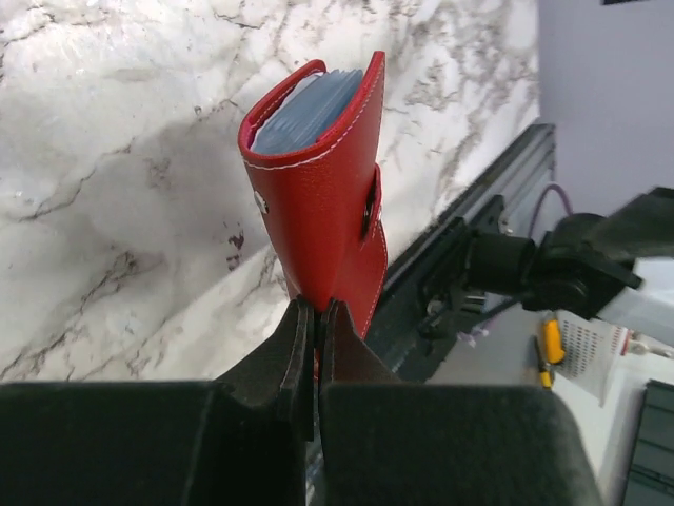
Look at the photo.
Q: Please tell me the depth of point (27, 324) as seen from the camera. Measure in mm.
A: Point (27, 324) sits about 155 millimeters away.
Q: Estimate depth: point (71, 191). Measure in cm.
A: 15.9 centimeters, roughly.
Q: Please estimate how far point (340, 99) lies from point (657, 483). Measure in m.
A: Around 2.719 meters.
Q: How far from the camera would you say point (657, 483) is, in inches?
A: It's about 79.4 inches away.
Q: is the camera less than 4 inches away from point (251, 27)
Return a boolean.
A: false
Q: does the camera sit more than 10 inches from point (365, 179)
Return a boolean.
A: false
